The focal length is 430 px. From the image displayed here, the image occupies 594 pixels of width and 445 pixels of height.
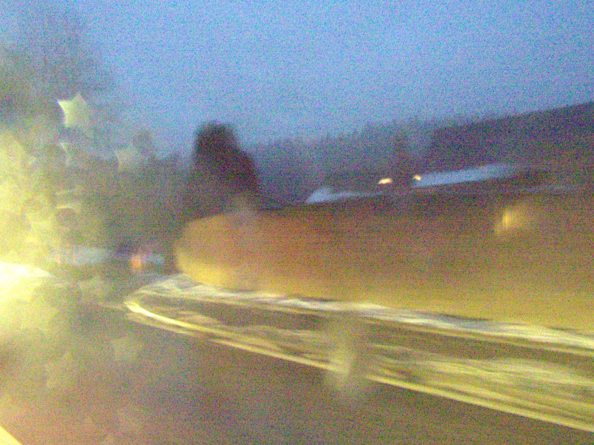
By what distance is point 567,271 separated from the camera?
5681 millimetres

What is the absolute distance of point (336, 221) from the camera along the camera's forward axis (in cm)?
788

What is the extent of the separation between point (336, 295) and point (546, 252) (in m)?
3.40

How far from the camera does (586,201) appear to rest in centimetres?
549

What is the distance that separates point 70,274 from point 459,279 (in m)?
35.4

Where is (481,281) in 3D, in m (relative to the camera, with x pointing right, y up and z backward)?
(2.63, -0.83, -6.32)

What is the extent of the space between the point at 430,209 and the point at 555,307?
2.06 metres

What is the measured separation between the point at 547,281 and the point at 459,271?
1139 mm

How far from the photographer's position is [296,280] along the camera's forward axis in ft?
27.9

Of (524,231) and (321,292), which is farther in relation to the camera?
(321,292)

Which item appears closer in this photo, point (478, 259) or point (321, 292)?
point (478, 259)

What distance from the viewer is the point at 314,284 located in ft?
26.9

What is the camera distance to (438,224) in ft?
22.0

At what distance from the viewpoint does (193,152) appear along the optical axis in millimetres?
19898

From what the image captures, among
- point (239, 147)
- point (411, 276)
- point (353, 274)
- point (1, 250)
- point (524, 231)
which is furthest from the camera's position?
point (1, 250)

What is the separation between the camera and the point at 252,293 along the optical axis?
28.6 feet

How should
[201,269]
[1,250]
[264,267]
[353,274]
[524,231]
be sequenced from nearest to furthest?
[524,231] → [353,274] → [264,267] → [201,269] → [1,250]

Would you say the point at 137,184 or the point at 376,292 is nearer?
the point at 376,292

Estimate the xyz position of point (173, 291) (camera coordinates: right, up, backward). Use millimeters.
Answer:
(-3294, -1809, -11320)

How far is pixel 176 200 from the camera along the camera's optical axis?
61865mm

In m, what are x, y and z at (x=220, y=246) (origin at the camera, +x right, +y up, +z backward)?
(-1.81, -0.56, -10.09)

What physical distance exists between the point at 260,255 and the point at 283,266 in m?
0.66

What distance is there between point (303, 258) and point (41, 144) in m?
26.3
